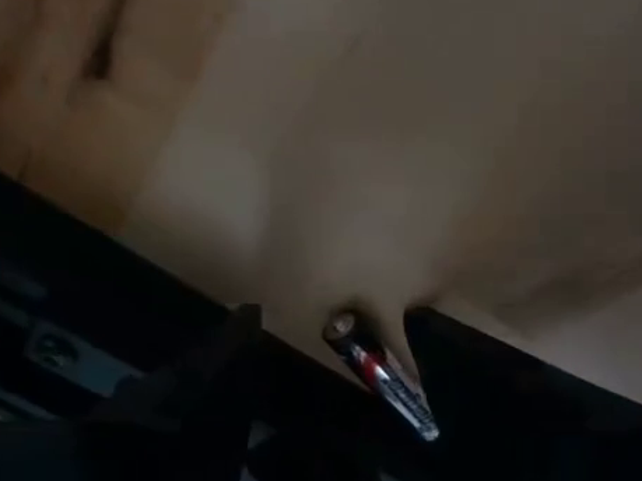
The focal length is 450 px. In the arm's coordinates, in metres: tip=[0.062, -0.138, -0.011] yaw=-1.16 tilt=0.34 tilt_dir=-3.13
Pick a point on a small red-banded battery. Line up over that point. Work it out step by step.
Small red-banded battery: at (383, 393)
Spot straight below the gripper: (337, 325)
Error right in the picture ≈ 0.013 m
Error up in the picture ≈ -0.015 m
Picture right, in the arm's axes = (cos(yaw), sin(yaw)) = (cos(-1.16), sin(-1.16)) = (0.399, -0.917)
Picture up, in the arm's axes = (-sin(yaw), cos(yaw)) = (0.917, 0.399)
Move = error right × picture right + error up × picture up = 0.013 × (0.399, -0.917) + (-0.015) × (0.917, 0.399) = (-0.009, -0.018) m
Target = tip + move = (0.062, -0.138) + (-0.009, -0.018) = (0.053, -0.156) m
Distance to move = √((-0.009)² + (-0.018)²) = 0.02012 m
Lined up before the move (within 0.02 m)? 0.02012 ≥ 0.02, so no
